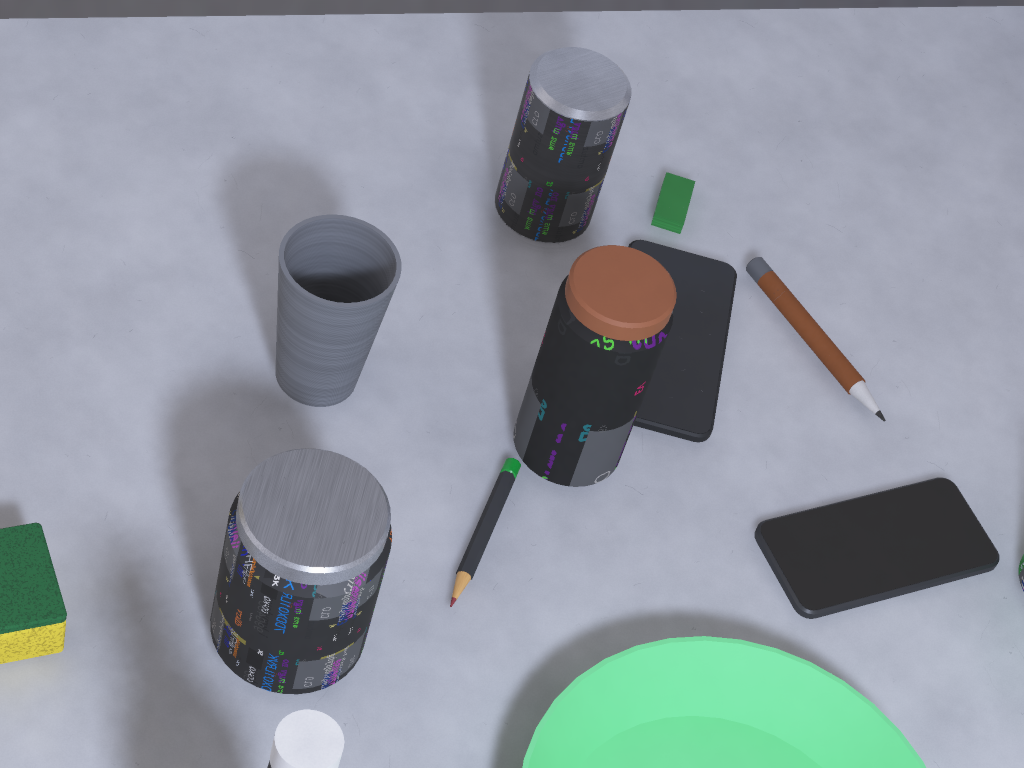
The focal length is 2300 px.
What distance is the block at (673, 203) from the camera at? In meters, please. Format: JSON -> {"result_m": 1.55}
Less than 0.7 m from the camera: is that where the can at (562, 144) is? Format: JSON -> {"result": false}
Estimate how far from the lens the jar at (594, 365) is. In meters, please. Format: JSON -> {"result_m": 1.30}
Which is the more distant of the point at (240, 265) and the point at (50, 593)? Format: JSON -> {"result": "point at (240, 265)"}
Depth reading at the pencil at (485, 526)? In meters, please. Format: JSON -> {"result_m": 1.35}
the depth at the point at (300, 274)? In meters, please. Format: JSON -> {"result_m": 1.37}
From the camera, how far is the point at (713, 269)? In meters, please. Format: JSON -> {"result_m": 1.53}
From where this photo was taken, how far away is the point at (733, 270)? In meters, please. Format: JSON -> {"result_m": 1.53}
